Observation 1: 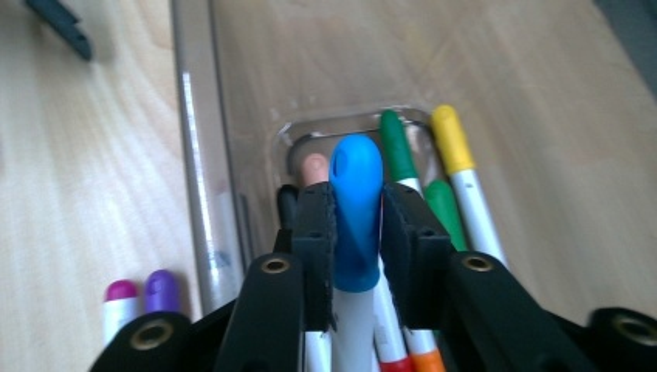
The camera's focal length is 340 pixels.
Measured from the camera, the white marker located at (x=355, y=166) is 99 millimetres away.
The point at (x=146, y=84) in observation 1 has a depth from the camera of 215 millimetres.
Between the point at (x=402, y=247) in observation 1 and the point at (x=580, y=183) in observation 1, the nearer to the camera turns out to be the point at (x=402, y=247) in observation 1.
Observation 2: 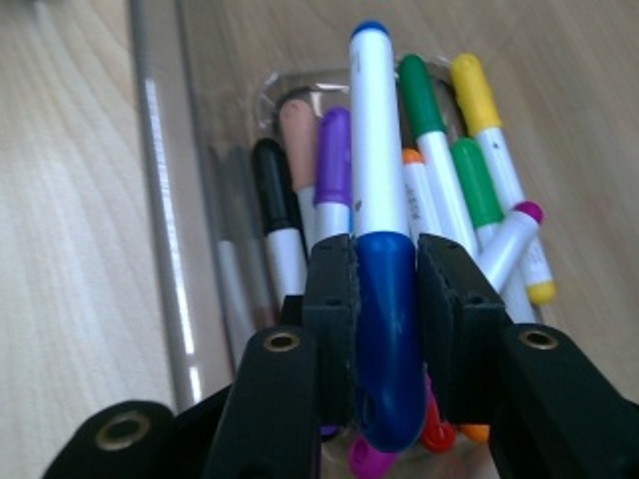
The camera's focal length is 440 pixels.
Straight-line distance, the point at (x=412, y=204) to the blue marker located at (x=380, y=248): 106 millimetres.
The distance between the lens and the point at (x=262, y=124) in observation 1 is 218 millimetres.
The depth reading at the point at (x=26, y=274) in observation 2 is 200 millimetres.
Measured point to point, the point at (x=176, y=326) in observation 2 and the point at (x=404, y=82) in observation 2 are 161 millimetres apart.
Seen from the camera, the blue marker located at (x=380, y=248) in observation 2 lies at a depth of 99 millimetres.
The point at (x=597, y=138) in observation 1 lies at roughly 253 millimetres from the camera.
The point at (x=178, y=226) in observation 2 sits 210 millimetres from the camera.
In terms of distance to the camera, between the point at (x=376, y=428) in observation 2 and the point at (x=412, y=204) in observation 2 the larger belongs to the point at (x=412, y=204) in observation 2.
